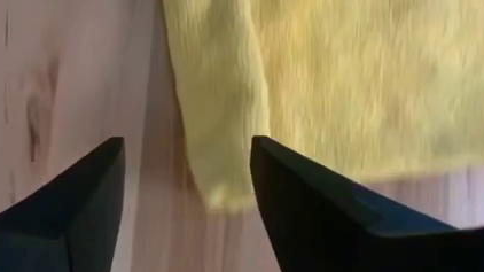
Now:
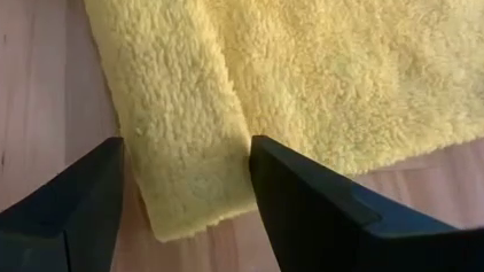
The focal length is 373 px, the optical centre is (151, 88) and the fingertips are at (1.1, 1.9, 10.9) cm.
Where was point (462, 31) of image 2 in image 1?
[440, 93]
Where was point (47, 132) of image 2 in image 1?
[132, 123]
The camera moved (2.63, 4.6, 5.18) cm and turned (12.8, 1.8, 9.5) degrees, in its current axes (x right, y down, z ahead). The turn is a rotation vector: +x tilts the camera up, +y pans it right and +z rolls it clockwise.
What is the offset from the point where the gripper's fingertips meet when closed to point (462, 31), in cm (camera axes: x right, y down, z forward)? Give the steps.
Match in image 1: (440, 93)
Lens distortion: small
Without the rotation = (440, 93) rotated by (-12.8, -1.8, -9.5) degrees = (429, 129)
Parallax in y = 129 − 31 = 98 px
Pixels from centre = 129 − 88 = 41 px
Depth = (focal length × move down − pixels from centre × move ahead) / parallax = (373 × 4.6 − 41 × 5.18) / 98 = (1715.8 − 212.38) / 98 = 1503.42 / 98 = 15.3 cm
Right of the camera ≈ 12.9 cm
Down from the camera ≈ -2.4 cm
From the fingertips = (right, down, depth) − fingertips = (12.9, -2.4, 15.3) − (1.1, 1.9, 10.9) = (11.8, -4.3, 4.4) cm
Would the fingertips close on that exact spot? no
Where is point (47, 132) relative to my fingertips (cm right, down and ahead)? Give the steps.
Match in image 1: (132, 123)
Lens distortion: small
Without the rotation = (132, 123) rotated by (-12.8, -1.8, -9.5) degrees = (133, 214)
Parallax in x = 133 − 47 = 86 px
Pixels from centre = 133 − 151 = -18 px
Depth = (focal length × move right − pixels from centre × move ahead) / parallax = (373 × 2.63 − (-18) × 5.18) / 86 = (980.99 − (-93.24)) / 86 = 1074.23 / 86 = 12.5 cm
Right of the camera = (x − centre x) × depth / focal length = (47 − 151) × 12.5 / 373 = -3.5 cm
Down from the camera = (y − centre y) × depth / focal length = (132 − 88) × 12.5 / 373 = 1.5 cm
From the fingertips = (right, down, depth) − fingertips = (-3.5, 1.5, 12.5) − (1.1, 1.9, 10.9) = (-4.6, -0.4, 1.6) cm
Would the fingertips close on that exact spot? no
